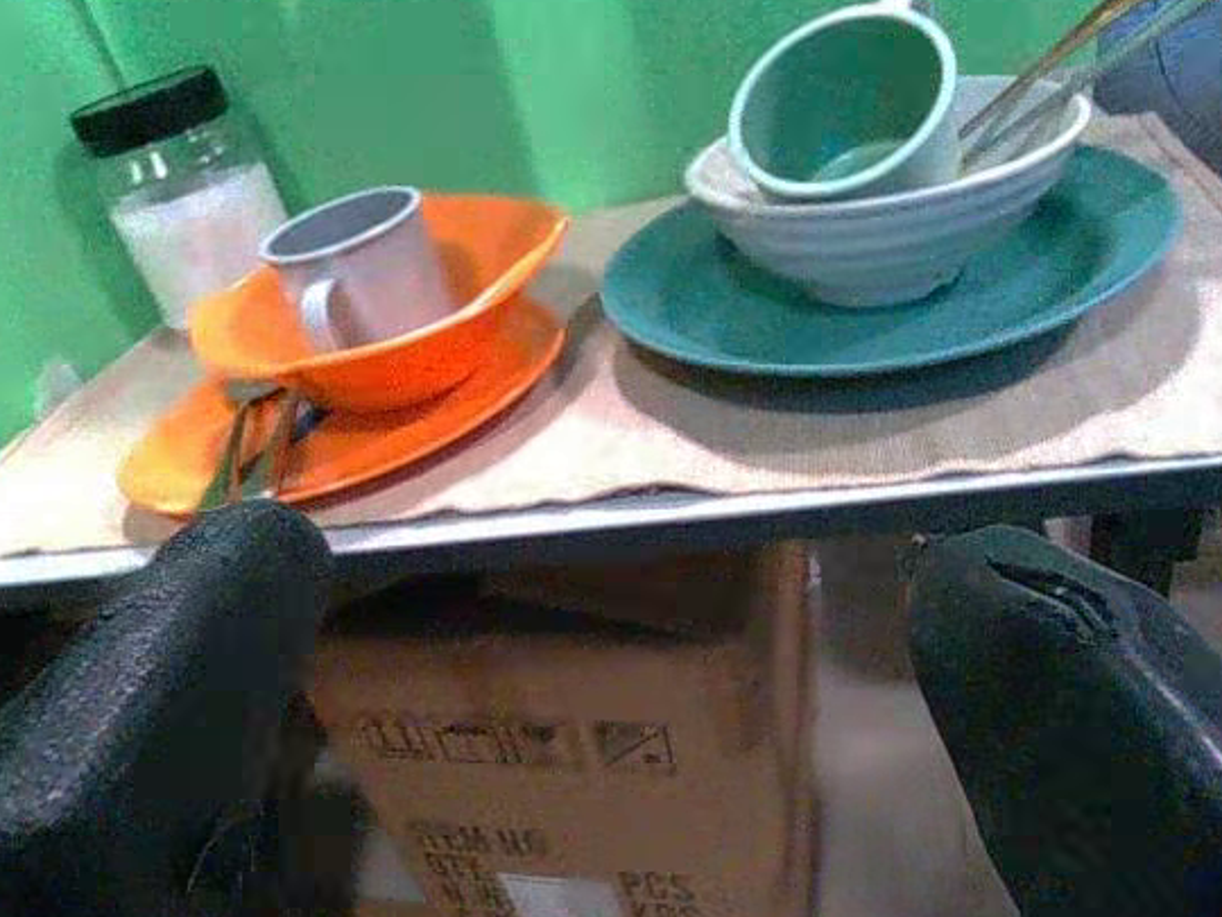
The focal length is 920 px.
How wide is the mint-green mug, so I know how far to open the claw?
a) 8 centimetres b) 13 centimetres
a)
